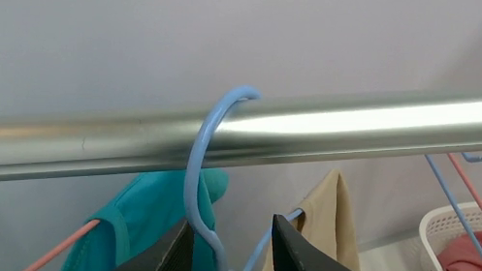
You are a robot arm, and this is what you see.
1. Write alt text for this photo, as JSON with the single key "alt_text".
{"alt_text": "A blue hanger hooked over a shiny metal rail, with teal and tan fabric behind it and a white basket at the right."}
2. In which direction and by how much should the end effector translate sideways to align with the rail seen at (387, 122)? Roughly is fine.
0.05 m to the right
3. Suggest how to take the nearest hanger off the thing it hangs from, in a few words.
Lift its hook up and over.
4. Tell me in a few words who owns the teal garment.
Can't tell from the photo.
